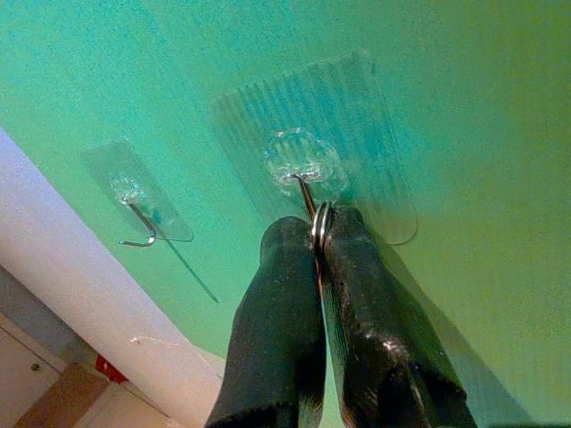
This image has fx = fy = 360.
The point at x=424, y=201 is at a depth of 3.5 in.
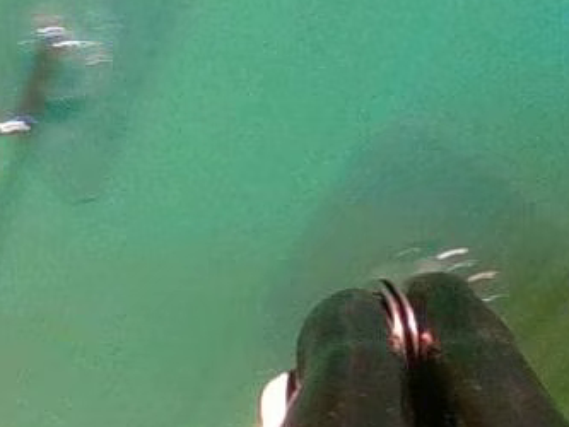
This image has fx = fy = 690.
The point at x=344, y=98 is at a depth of 5.2 in.
